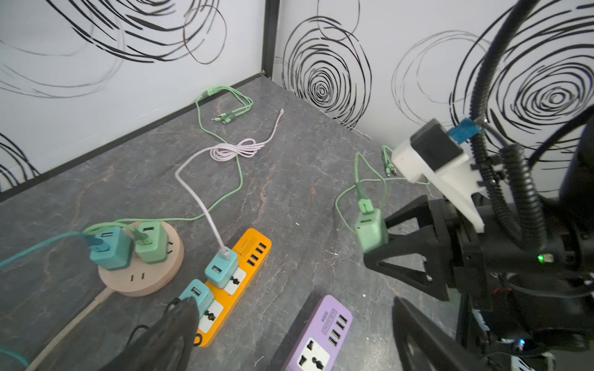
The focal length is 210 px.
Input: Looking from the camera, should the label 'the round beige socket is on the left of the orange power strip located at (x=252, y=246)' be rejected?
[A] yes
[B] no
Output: [B] no
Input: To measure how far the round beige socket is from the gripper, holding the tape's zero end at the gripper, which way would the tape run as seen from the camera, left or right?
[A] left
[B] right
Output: [A] left
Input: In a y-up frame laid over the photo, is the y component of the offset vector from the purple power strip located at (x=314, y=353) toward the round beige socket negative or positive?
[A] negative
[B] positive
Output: [B] positive
